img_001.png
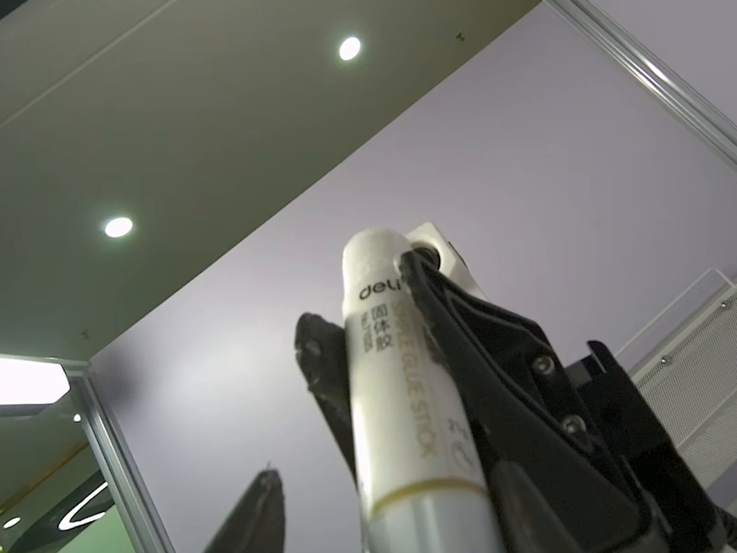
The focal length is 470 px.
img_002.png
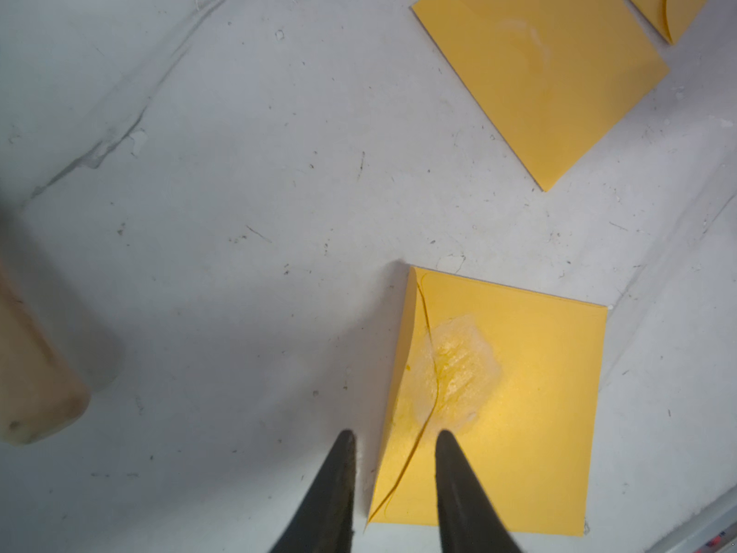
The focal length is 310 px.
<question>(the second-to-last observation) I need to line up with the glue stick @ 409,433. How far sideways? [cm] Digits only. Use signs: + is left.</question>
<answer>-0.4</answer>
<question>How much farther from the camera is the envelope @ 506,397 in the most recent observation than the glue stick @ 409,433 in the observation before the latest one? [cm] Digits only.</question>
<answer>6.5</answer>
